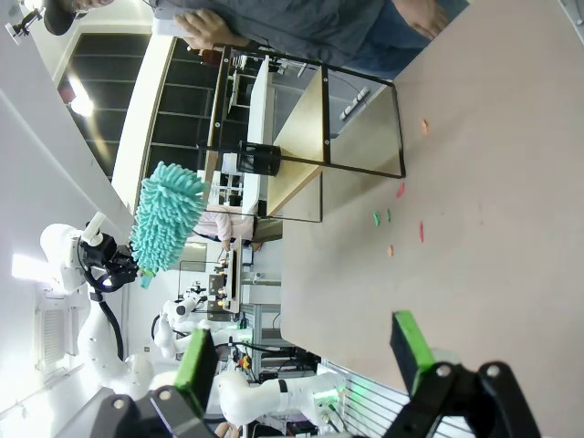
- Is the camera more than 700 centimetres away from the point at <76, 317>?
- nope
